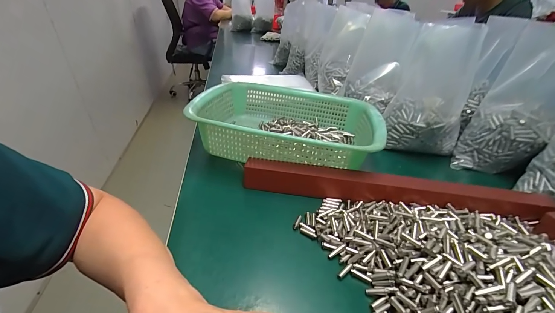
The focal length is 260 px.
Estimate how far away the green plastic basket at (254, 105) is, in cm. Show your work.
Edges: (184, 114), (387, 136)
Physical size: about 35.9 cm
Size in the image = sqrt((387 - 184)^2 + (136 - 114)^2) = 204 px
Depth = focal length * physical size / size in the image = 260 * 35.9 / 204 = 45.8 cm
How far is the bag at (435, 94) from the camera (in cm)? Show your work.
Edges: (450, 20), (413, 151)
Physical size: about 24.0 cm
Size in the image = sqrt((450 - 413)^2 + (151 - 20)^2) = 136 px
Depth = focal length * physical size / size in the image = 260 * 24.0 / 136 = 45.9 cm
